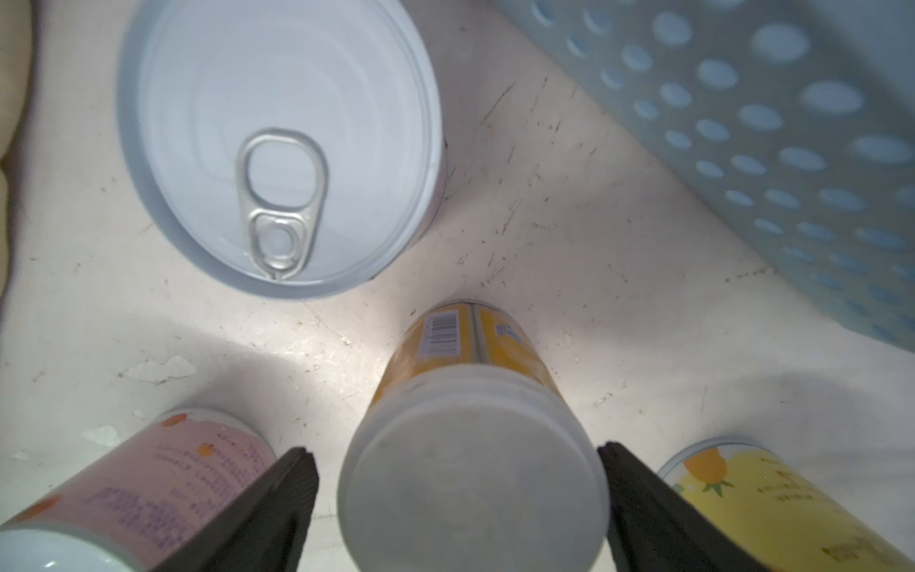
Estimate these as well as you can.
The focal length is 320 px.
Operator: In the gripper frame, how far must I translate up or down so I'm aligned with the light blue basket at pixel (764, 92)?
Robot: 3.6 in up.
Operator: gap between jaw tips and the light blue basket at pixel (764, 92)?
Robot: 4.7 in.
